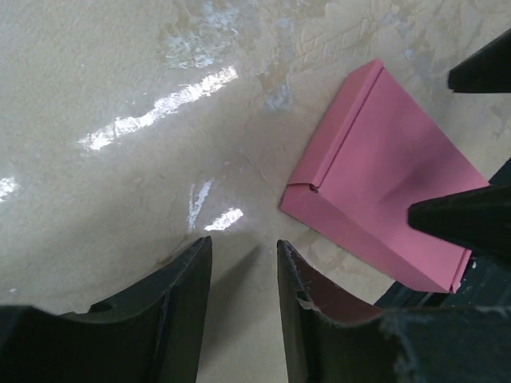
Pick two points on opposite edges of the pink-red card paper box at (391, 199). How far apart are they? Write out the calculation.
Physical span ≈ 9.1 cm
Edge pixels: (358, 256), (436, 125)
Span in pixels = sqrt((436 - 358)^2 + (256 - 125)^2) = 152 px
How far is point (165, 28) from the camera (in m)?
0.14
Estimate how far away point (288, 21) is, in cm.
17.2
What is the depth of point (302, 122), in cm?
17.6
